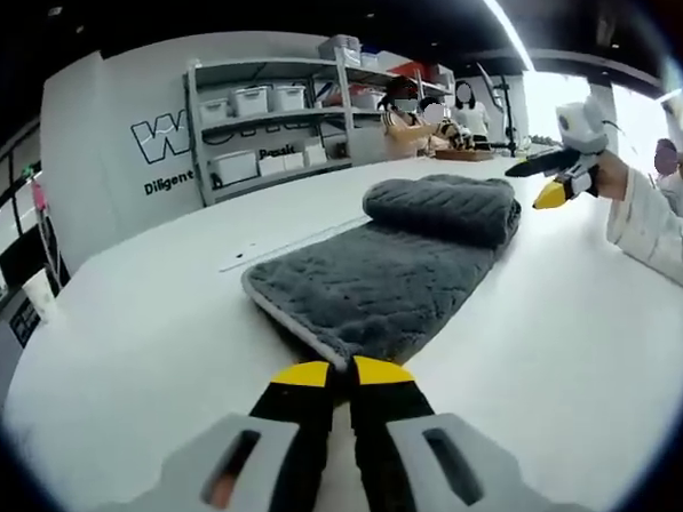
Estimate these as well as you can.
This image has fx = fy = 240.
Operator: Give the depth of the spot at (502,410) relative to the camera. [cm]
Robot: I'd say 7.9 centimeters.
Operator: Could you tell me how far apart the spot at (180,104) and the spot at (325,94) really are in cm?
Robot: About 182.0 centimeters apart.
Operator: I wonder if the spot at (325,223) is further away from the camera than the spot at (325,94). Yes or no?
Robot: no
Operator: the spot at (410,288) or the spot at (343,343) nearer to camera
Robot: Going with the spot at (343,343).
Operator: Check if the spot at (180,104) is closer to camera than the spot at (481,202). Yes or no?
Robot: no
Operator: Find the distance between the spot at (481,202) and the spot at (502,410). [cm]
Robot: Close to 20.8 centimeters.
